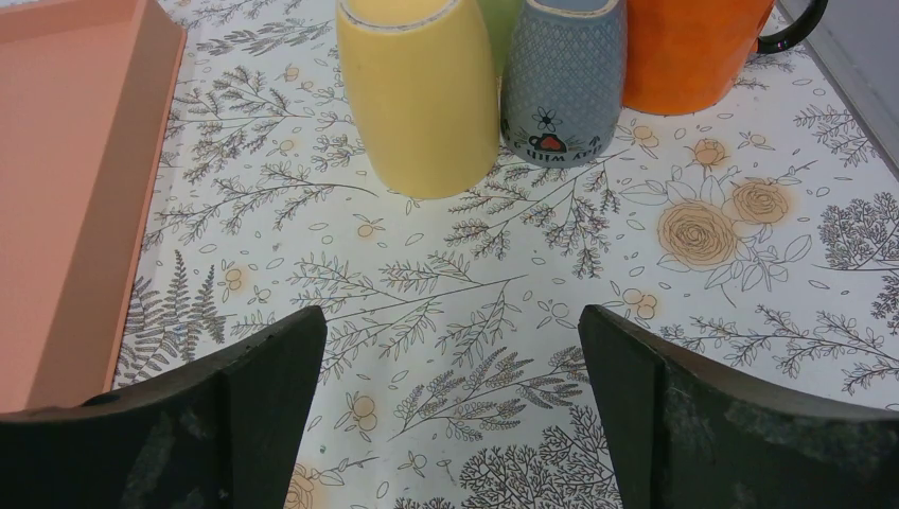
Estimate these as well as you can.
Input: Which direction, as seen by the camera, would carry the yellow cup toward the mug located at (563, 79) rather than away from it: right or left?
A) right
B) left
Output: A)
Input: Which side of the mug would I tap, right or left as seen in the image, to move it closer to the yellow cup?
A) right
B) left
Output: A)
